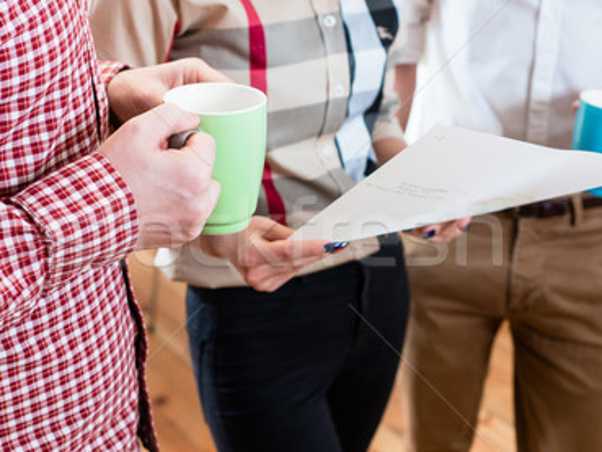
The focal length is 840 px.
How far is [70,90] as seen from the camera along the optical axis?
2.00 ft

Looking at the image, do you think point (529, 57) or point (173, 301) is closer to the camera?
point (529, 57)

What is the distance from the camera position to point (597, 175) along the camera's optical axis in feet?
2.09

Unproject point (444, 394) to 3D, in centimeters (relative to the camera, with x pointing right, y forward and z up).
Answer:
(23, 137, -27)

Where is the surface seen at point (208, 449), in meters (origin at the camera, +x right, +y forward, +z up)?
(-0.21, 1.89, -0.51)

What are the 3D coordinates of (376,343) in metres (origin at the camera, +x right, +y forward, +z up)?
(0.10, 1.08, -0.15)

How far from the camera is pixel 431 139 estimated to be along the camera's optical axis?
0.67m

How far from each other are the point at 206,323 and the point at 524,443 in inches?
28.0

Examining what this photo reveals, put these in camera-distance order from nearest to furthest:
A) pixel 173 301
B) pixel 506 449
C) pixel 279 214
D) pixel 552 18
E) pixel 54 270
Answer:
pixel 54 270
pixel 279 214
pixel 552 18
pixel 506 449
pixel 173 301

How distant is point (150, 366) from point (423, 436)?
972 mm

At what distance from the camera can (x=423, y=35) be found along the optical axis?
1339mm

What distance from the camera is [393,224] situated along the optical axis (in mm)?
674

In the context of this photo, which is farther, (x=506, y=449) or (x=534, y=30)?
(x=506, y=449)

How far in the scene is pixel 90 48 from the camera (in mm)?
654

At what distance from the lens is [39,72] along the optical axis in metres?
0.57

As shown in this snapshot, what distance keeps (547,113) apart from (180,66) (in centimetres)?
66

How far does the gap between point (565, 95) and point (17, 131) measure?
88 cm

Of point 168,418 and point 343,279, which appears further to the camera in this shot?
point 168,418

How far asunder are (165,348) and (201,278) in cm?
137

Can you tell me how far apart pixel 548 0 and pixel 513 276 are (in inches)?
15.6

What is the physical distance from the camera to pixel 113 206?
1.83 ft

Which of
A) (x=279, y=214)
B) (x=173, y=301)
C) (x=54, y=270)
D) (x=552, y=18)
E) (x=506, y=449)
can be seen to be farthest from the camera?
(x=173, y=301)

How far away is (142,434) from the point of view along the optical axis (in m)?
0.81
